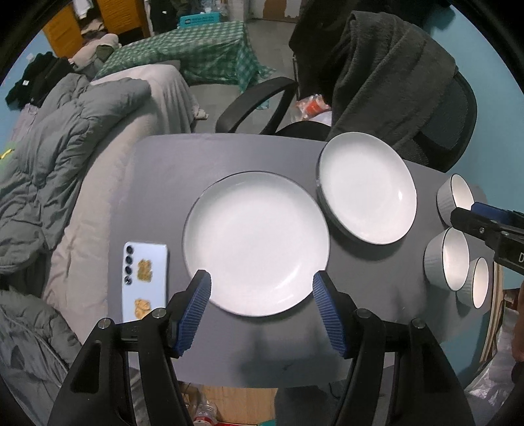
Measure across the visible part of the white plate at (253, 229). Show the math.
Real size: about 16.8 cm
Opposite edges: (209, 186), (303, 299)
Size in pixels = sqrt((303 - 209)^2 + (299 - 186)^2) = 147 px
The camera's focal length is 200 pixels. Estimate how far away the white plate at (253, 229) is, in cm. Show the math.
Depth = focal length * real size / size in pixels = 200 * 16.8 / 147 = 22.9 cm
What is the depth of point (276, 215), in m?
0.247
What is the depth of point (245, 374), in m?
0.205
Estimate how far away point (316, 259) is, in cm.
22.7
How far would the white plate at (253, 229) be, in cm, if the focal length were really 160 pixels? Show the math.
Depth = focal length * real size / size in pixels = 160 * 16.8 / 147 = 18.3 cm
